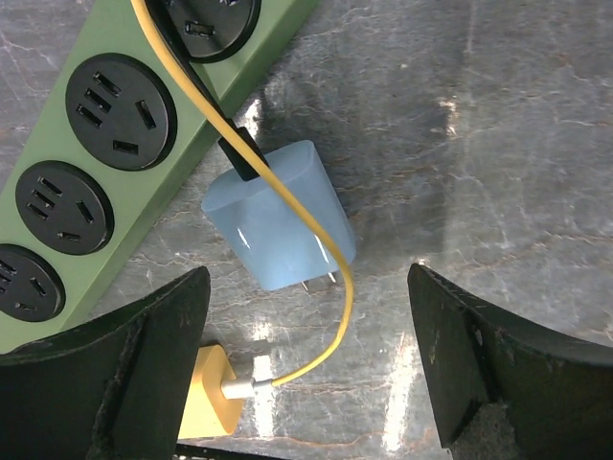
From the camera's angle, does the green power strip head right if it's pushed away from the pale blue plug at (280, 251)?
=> No
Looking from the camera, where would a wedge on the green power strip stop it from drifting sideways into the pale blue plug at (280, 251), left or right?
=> Right
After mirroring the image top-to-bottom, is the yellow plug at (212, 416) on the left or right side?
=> Left
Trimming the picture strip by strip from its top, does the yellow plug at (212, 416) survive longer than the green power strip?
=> Yes
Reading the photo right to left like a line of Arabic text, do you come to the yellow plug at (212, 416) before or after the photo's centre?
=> After
